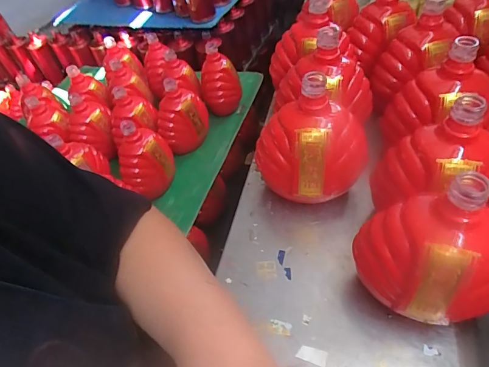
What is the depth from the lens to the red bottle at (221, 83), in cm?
88.2
